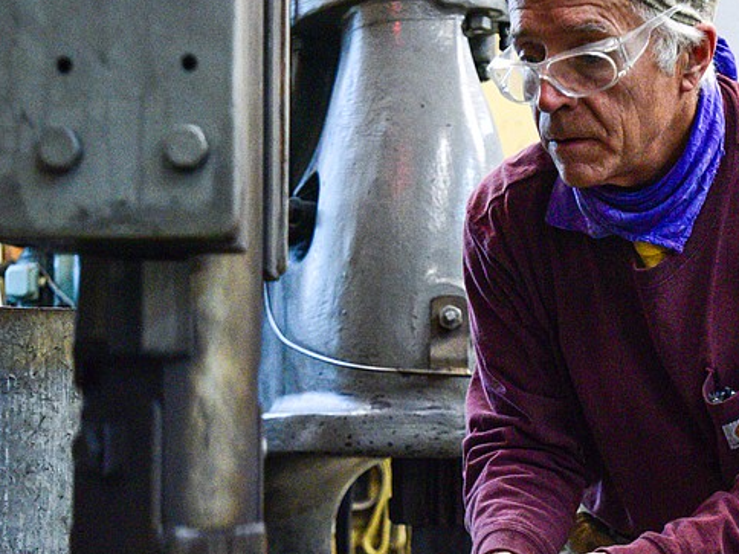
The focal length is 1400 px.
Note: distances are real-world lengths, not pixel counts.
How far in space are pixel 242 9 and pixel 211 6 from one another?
0.02m

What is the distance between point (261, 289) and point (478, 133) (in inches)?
59.4

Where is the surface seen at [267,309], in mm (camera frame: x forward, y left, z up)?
(2404, 176, -56)

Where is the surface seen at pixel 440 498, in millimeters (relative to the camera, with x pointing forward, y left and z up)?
(2264, -116, -362)

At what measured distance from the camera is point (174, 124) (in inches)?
29.1

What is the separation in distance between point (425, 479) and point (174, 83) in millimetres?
1592

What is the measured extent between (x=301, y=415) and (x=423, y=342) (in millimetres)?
231

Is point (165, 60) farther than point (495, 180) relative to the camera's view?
No

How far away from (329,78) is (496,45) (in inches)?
13.7

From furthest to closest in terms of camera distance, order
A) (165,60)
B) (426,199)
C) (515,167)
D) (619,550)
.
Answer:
(426,199) > (515,167) > (619,550) > (165,60)

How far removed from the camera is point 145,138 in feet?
2.43

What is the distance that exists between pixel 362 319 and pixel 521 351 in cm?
54

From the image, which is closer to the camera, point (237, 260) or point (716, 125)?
point (237, 260)

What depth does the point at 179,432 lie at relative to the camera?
0.79 metres

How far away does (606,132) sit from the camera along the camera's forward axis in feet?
5.09

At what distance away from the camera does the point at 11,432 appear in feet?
5.48

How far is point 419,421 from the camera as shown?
2165 millimetres

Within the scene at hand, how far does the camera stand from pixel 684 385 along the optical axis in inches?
63.0

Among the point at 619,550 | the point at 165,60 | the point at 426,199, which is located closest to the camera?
the point at 165,60

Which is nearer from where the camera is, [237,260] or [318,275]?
[237,260]

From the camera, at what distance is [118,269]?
799mm

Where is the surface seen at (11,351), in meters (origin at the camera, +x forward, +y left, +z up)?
(1.67, 0.43, -0.09)

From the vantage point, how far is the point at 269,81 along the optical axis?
0.85 m
